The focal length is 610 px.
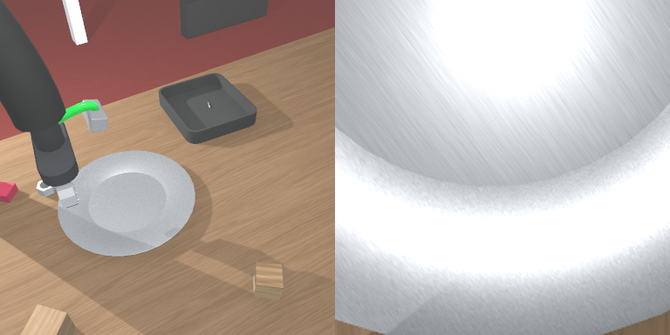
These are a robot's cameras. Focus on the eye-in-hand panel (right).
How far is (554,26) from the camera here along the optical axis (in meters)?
0.20

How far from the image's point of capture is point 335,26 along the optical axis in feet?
0.65

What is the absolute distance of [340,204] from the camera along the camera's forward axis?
0.20 metres

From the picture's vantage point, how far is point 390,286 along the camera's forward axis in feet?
0.67
